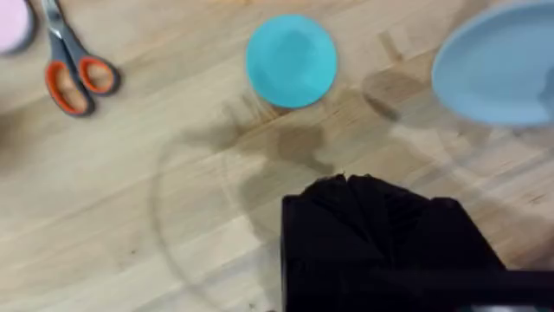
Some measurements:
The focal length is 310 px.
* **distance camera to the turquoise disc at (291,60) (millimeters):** 399
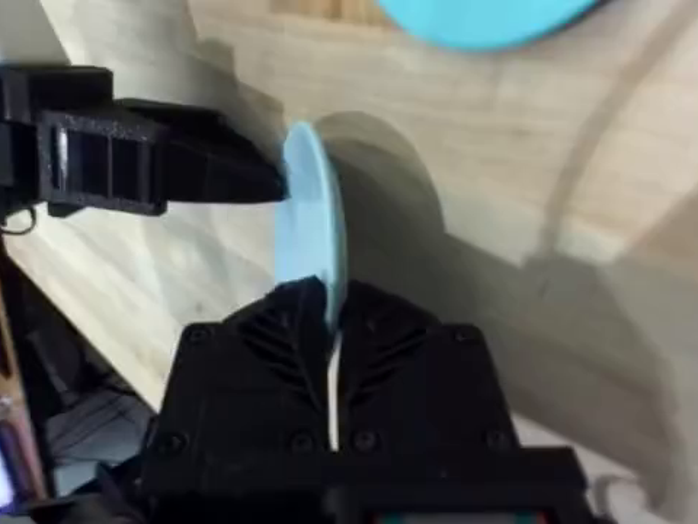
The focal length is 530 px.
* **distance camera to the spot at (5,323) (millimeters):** 1158
